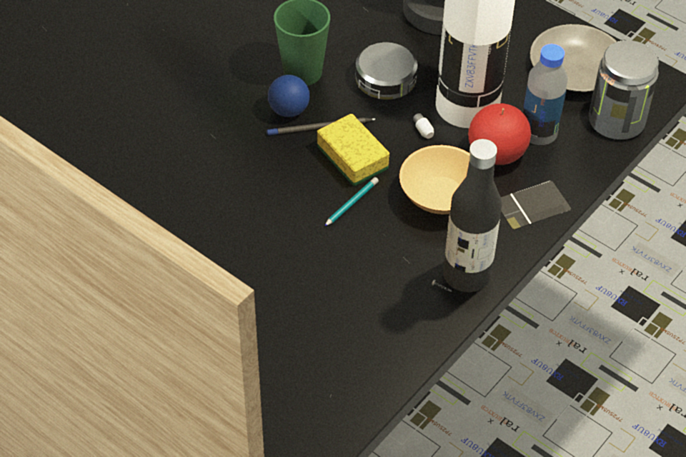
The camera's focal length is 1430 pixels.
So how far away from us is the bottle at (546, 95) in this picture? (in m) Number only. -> 1.86
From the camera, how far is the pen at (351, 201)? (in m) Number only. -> 1.85
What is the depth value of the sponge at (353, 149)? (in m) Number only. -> 1.88
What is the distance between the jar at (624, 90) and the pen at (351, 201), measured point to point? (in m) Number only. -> 0.38
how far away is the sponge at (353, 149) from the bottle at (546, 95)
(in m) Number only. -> 0.26
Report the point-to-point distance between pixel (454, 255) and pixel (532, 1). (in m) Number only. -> 0.55
